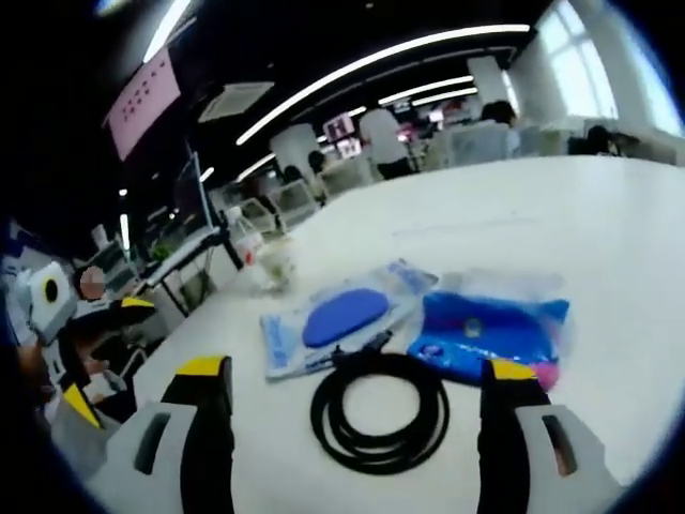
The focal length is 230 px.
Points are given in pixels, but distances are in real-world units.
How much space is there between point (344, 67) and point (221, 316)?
4.135 metres

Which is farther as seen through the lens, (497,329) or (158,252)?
(158,252)

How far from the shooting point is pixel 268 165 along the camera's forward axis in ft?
16.466

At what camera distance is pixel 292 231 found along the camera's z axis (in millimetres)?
798

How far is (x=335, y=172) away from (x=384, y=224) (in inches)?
71.28

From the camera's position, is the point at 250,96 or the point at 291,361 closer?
the point at 291,361

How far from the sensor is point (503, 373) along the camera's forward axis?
8.2 cm

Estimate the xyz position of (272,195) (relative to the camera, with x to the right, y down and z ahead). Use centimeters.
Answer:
(-86.5, -70.1, 225.3)

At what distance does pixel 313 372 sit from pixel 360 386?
0.192ft

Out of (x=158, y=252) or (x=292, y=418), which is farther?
(x=158, y=252)

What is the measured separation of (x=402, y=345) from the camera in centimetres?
20.9

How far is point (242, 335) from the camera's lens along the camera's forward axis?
0.321 metres

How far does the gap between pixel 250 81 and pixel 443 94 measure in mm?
4689

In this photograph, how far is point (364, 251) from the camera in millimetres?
434

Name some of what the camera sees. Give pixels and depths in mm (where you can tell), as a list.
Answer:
- bottle (248, 248): 399 mm
- bag (343, 316): 264 mm
- paper cup (276, 262): 373 mm
- cable coil (321, 412)

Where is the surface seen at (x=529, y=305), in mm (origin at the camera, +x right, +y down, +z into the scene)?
(141, 36, 140)

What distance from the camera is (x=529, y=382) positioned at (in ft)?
0.223

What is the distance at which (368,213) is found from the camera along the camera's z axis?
64.3 cm
